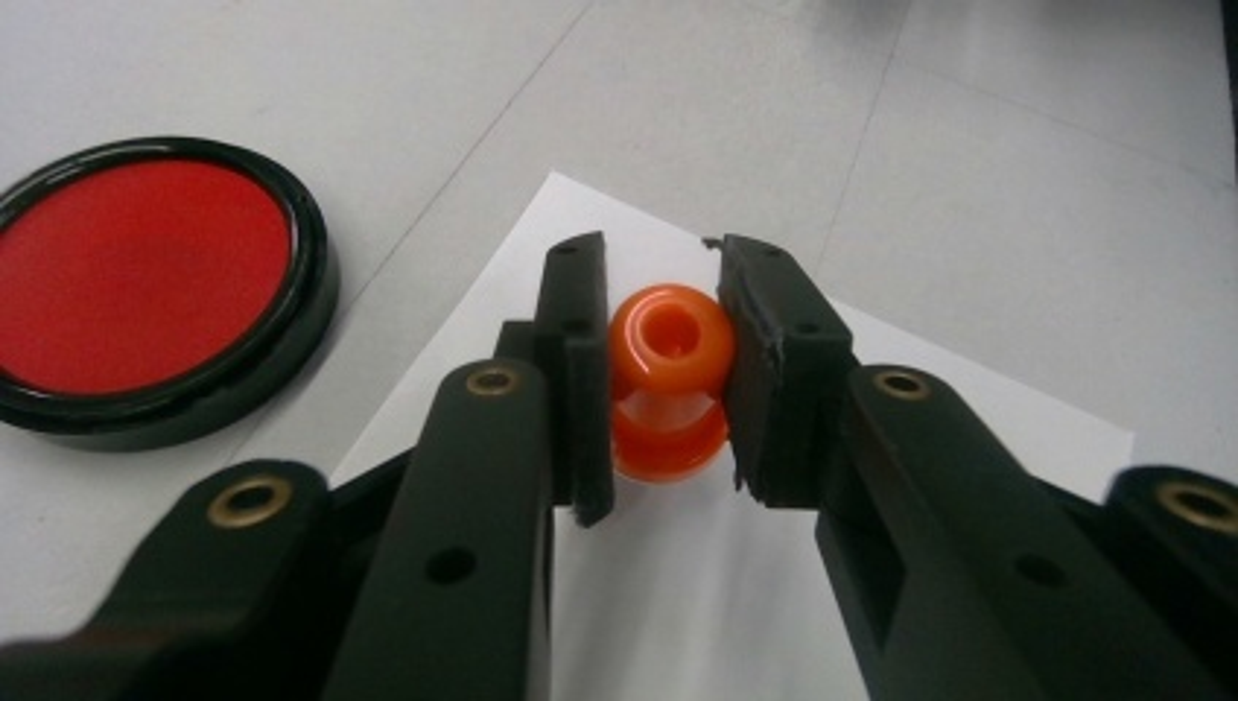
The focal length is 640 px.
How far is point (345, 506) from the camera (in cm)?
6.7
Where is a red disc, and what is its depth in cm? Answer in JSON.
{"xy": [144, 255], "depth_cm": 12.4}
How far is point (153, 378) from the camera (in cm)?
11.3
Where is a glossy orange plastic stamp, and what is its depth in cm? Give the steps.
Location: (673, 340)
Opposite edges: (670, 284), (670, 480)
Apparent size = 480 − 284 = 196 px
True size ≈ 3.1 cm
Distance = focal length × true size ÷ apparent size = 640 × 3.1 ÷ 196 = 10.1 cm
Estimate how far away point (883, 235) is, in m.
0.164
